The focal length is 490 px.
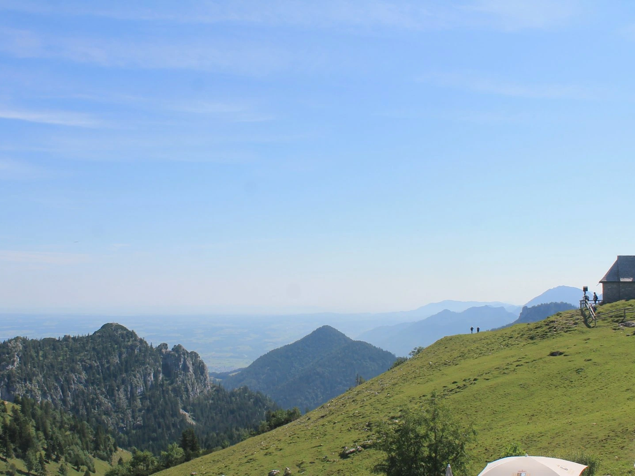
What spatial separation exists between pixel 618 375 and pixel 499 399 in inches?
400

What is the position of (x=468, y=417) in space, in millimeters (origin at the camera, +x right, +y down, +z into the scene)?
(13547, 16163, 44980)

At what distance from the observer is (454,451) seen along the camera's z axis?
28167 millimetres

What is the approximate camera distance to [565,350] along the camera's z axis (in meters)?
57.5

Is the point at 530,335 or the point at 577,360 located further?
the point at 530,335

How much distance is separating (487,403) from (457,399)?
12.5 feet

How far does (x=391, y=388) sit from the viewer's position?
2651 inches

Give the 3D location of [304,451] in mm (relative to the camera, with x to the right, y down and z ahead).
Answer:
(-1329, 21584, 49415)

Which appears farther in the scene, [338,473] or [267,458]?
[267,458]

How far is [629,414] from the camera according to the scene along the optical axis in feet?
116

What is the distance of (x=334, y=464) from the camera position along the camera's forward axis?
42.5 meters

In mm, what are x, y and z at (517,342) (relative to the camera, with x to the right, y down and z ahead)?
(27583, 14537, 69938)

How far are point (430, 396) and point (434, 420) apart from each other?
27871 mm

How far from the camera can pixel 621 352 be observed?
51.6 m

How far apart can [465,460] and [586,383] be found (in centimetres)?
2325

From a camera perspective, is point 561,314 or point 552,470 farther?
point 561,314

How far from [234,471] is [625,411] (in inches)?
1376

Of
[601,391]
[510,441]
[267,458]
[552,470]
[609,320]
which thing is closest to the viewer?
[552,470]

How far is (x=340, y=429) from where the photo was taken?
54.0 metres

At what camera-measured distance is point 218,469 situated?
5317 cm

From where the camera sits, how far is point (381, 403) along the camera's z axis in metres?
59.2

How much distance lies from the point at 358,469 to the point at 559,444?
15196mm

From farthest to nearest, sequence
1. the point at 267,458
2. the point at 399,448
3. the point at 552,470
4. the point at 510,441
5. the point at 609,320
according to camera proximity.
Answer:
the point at 609,320 > the point at 267,458 > the point at 510,441 > the point at 399,448 > the point at 552,470
